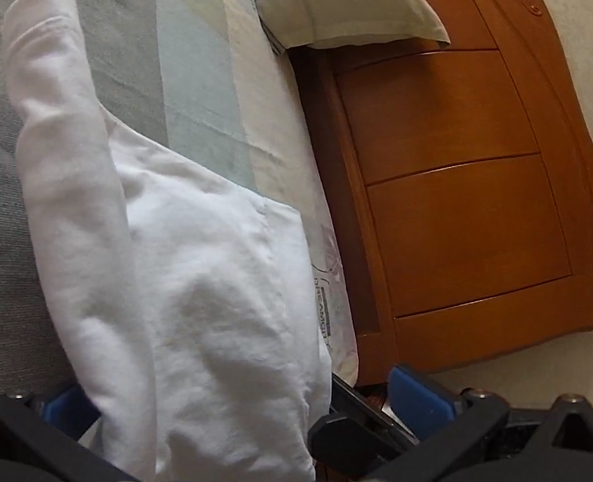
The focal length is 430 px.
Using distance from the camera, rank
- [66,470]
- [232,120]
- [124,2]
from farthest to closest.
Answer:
[232,120] > [124,2] > [66,470]

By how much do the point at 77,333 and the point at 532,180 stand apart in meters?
0.91

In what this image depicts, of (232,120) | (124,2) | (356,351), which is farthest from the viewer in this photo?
(356,351)

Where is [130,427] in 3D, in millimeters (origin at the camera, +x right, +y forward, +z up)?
(-46, 105, -52)

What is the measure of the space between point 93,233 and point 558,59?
1.12 m

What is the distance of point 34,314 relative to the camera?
182 mm

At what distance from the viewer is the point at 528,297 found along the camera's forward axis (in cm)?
77.7

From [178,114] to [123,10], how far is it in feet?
0.37

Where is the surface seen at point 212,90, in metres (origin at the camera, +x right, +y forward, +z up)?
(-0.092, 0.458, 0.171)

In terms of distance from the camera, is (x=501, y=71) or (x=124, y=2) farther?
(x=501, y=71)

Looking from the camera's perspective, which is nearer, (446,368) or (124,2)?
(124,2)

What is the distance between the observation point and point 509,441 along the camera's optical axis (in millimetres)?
83

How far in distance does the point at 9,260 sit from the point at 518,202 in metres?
0.88

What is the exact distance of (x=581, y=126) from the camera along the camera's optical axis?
817 mm

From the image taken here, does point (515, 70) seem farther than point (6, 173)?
Yes

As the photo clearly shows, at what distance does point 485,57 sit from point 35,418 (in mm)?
1029

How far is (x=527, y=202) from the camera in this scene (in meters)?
0.80

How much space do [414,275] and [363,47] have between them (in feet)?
1.66

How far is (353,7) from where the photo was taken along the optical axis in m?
0.73

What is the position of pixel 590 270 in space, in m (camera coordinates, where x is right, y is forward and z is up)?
(0.649, 0.771, -0.054)

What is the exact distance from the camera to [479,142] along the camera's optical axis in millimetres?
824

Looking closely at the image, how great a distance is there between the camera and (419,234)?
81.5 centimetres

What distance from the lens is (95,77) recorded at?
27.0cm
